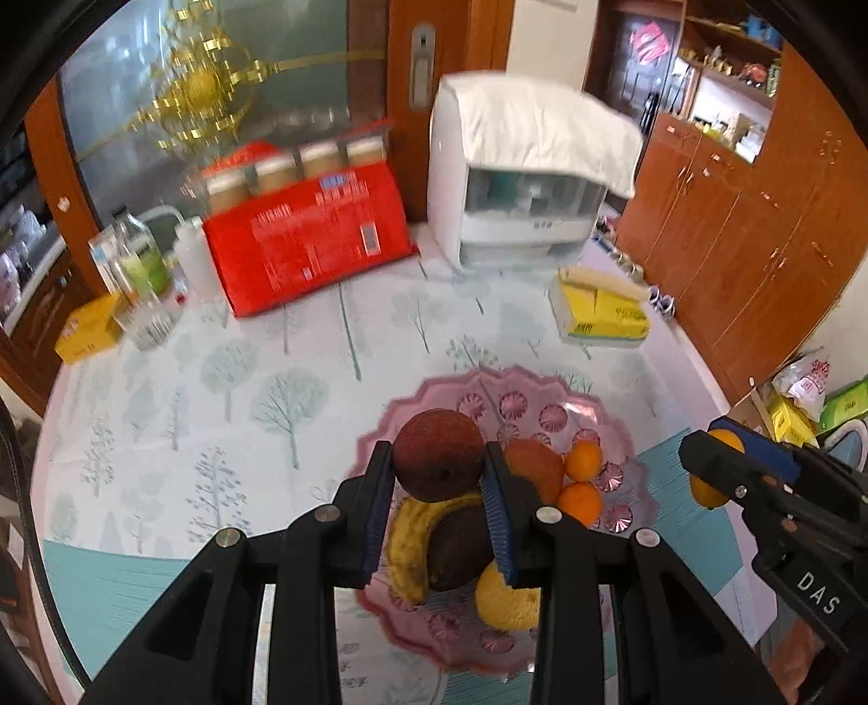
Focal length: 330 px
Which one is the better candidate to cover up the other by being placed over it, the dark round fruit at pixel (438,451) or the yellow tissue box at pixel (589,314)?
the yellow tissue box
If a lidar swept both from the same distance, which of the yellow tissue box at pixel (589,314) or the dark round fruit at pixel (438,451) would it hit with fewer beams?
the dark round fruit
